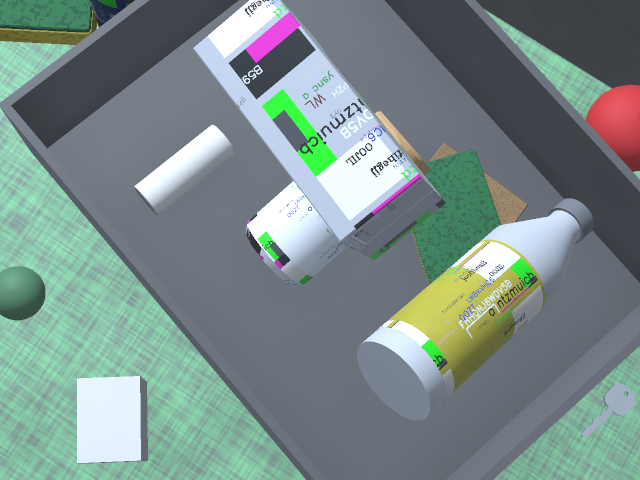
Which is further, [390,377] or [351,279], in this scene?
[351,279]

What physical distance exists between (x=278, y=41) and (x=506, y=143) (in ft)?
0.87

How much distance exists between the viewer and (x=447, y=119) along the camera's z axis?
90.1cm

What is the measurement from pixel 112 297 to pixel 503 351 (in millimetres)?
300

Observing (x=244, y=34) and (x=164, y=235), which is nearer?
(x=244, y=34)

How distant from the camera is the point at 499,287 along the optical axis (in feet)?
2.41

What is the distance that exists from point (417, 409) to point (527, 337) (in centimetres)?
18.5

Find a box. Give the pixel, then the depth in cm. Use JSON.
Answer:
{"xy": [318, 127], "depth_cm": 69.2}

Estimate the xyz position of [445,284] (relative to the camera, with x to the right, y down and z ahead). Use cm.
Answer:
(8.1, 2.9, 73.6)

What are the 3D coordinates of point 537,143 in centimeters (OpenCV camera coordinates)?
(16.5, -7.3, 86.3)

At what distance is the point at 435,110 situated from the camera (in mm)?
902

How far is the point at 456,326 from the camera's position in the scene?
0.71 m

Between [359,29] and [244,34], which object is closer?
[244,34]

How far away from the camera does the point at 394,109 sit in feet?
2.95

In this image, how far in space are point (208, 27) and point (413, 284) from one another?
0.854 ft

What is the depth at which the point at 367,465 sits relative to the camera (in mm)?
845

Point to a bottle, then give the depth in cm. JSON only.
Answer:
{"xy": [471, 311], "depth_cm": 72.1}

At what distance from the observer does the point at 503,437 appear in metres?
0.81

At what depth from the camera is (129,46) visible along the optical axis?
826 mm
